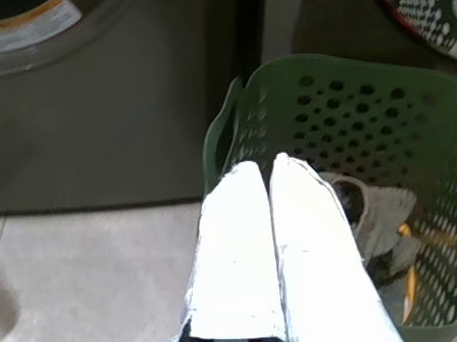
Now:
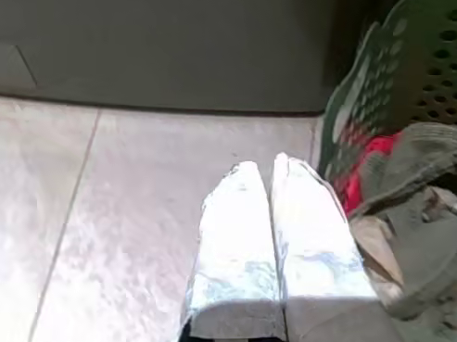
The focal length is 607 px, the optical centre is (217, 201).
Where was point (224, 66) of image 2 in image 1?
[118, 157]
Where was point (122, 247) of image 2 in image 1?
[36, 339]
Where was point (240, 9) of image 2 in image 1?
[125, 100]
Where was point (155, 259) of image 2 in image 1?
out of view
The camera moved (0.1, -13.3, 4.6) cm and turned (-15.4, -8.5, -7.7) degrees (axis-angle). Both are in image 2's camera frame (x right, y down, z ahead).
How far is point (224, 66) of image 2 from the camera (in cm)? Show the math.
Same point in image 1: (118, 157)
Lens distortion: small
With the camera's turn undone = (118, 157) rotated by (15.4, 8.5, 7.7) degrees = (224, -20)
Parallax in y = -20 - 66 = -86 px
Pixels from centre = -20 - 201 = -221 px
Depth = (focal length * move down - pixels from centre * move ahead) / parallax = (607 * (-13.3) - (-221) * 4.6) / (-86) = (-8073.1 - (-1016.6)) / (-86) = -7056.5 / (-86) = 82.1 cm
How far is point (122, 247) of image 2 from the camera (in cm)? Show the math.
Same point in image 1: (36, 339)
Lens distortion: small
With the camera's turn undone = (36, 339) rotated by (15.4, 8.5, 7.7) degrees = (128, 154)
Parallax in y = 154 - 247 = -93 px
Pixels from centre = 154 - 201 = -47 px
Depth = (focal length * move down - pixels from centre * move ahead) / parallax = (607 * (-13.3) - (-47) * 4.6) / (-93) = (-8073.1 - (-216.2)) / (-93) = -7856.9 / (-93) = 84.5 cm
